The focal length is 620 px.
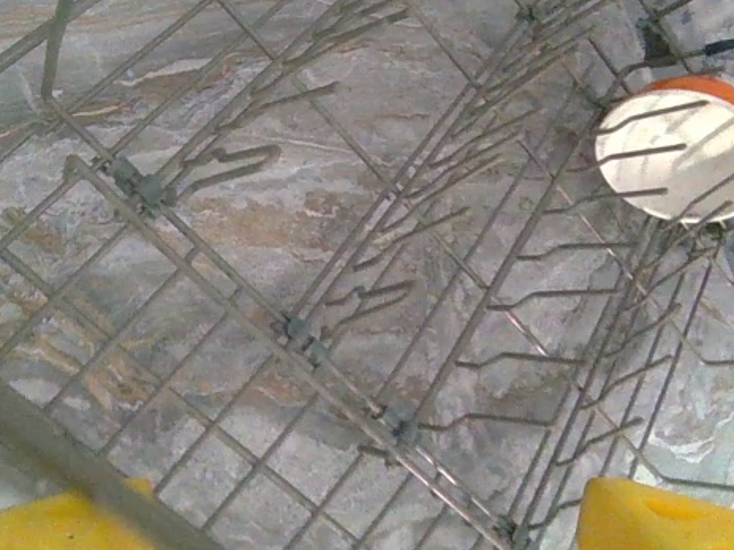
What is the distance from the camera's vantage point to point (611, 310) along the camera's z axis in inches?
19.86

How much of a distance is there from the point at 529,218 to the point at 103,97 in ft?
1.006

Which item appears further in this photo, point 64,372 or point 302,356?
point 302,356

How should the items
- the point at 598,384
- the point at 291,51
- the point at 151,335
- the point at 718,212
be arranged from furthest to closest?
the point at 598,384, the point at 718,212, the point at 291,51, the point at 151,335

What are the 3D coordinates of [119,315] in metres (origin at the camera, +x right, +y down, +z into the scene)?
(-0.125, 0.020, 0.310)

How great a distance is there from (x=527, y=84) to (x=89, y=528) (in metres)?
0.492

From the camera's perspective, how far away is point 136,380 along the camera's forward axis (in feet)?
1.014

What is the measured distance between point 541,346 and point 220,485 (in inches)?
9.82

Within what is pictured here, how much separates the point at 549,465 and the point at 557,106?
0.287 m

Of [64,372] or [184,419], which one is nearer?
[64,372]

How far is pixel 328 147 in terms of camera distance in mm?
393

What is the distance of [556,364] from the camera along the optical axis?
46.2cm

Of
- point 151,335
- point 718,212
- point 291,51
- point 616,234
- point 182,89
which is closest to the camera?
point 151,335

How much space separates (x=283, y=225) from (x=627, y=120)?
0.852 ft

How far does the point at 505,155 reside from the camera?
1.527ft

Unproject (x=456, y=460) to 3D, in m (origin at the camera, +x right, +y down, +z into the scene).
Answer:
(0.058, 0.120, 0.400)

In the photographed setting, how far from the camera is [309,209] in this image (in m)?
0.377

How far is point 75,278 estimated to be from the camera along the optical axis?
0.298 meters

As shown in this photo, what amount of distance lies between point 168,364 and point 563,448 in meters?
0.282

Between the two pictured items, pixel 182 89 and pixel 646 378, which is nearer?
pixel 182 89

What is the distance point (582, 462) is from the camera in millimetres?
458

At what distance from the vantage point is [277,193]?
368 mm

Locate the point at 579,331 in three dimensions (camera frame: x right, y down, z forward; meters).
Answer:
(0.165, 0.044, 0.482)
